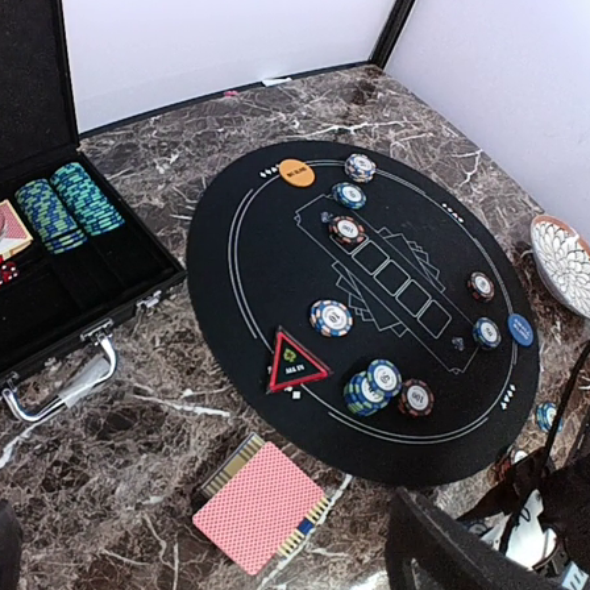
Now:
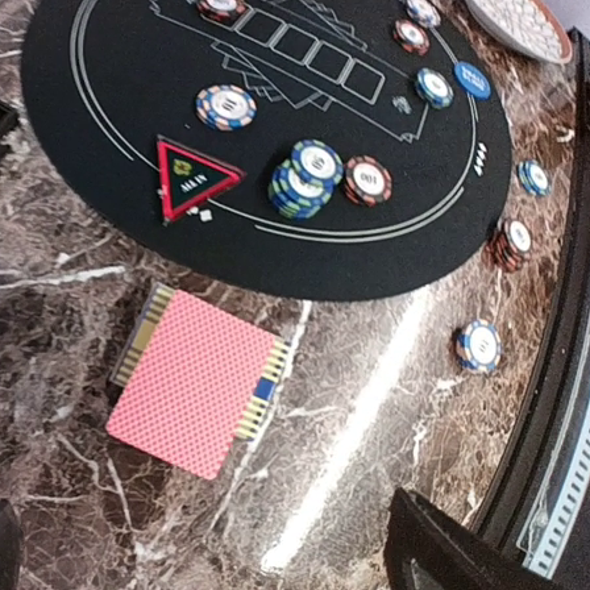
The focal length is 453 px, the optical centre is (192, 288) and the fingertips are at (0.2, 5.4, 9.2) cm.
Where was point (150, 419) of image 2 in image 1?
[224, 521]
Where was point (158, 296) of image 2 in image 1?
[251, 442]
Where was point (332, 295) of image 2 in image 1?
[368, 475]
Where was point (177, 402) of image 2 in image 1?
[246, 515]
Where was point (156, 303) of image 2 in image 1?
[248, 446]
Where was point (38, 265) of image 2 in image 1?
[168, 391]
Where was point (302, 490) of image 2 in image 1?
out of view
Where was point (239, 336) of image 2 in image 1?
[300, 484]
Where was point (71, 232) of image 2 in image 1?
[199, 376]
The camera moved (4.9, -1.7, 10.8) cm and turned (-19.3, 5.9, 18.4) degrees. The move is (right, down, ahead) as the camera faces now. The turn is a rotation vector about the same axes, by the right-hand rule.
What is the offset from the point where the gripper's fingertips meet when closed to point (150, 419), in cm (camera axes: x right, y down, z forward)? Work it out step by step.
Match in image 1: (224, 521)
Lens distortion: too large to triangulate
Estimated depth: about 23.3 cm
Right of the camera: about -2.3 cm
Down from the camera: about 7.0 cm
From the fingertips = (right, down, depth) - fingertips = (-2.3, 7.0, 23.3) - (0.2, 5.4, 9.2) = (-2.5, 1.6, 14.1) cm
Between the fingers? no
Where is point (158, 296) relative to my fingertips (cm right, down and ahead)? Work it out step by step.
Match in image 1: (251, 442)
Lens distortion: too large to triangulate
Estimated depth: about 26.8 cm
Right of the camera = (x - centre x) * depth / focal length = (158 - 192) * 26.8 / 453 = -2.0 cm
Down from the camera = (y - centre y) * depth / focal length = (296 - 288) * 26.8 / 453 = 0.5 cm
From the fingertips = (right, down, depth) - fingertips = (-2.0, 0.5, 26.8) - (0.2, 5.4, 9.2) = (-2.2, -4.9, 17.6) cm
Between the fingers? no
